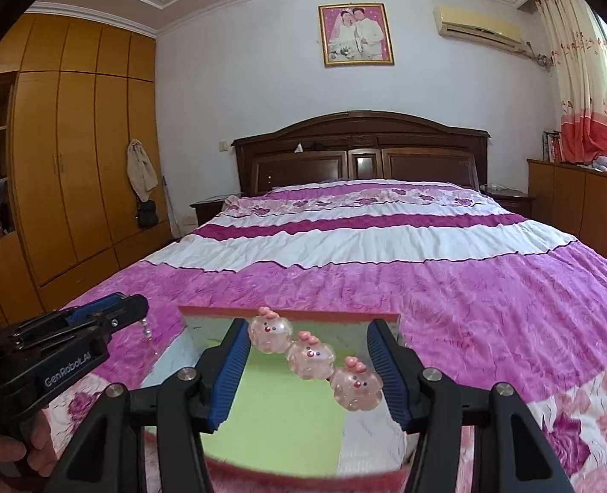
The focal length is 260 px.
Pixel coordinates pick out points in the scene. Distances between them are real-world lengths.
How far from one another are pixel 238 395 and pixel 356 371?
23.1cm

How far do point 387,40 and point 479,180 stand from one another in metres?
1.332

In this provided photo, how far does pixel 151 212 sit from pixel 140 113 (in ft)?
3.172

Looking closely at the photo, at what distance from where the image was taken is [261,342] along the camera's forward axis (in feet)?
0.365

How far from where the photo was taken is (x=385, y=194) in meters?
1.284

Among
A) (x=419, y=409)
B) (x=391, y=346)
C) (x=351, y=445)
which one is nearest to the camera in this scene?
(x=419, y=409)

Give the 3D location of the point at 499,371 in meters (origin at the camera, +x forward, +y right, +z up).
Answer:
(0.212, 0.226, -0.141)

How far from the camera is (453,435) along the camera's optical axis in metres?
0.041

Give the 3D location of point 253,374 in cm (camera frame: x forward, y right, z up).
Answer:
(29.0, -6.2, -15.6)

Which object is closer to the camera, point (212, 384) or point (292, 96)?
point (212, 384)

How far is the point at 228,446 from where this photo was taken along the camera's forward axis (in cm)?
19.4

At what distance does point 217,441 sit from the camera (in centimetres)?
19.9

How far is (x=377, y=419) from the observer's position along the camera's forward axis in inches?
8.22

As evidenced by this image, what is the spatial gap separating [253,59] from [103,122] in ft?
4.407

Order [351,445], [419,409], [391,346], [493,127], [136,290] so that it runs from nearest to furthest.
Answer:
[419,409]
[391,346]
[351,445]
[136,290]
[493,127]

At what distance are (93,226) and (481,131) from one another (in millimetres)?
3069

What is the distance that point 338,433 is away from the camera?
0.202m

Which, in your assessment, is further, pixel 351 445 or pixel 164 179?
pixel 164 179

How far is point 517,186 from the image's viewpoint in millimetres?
1643

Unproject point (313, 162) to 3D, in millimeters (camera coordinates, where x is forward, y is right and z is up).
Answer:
(1883, 71, 623)

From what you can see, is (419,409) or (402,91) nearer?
(419,409)

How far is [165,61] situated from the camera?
1.862 metres

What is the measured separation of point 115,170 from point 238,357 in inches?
91.22
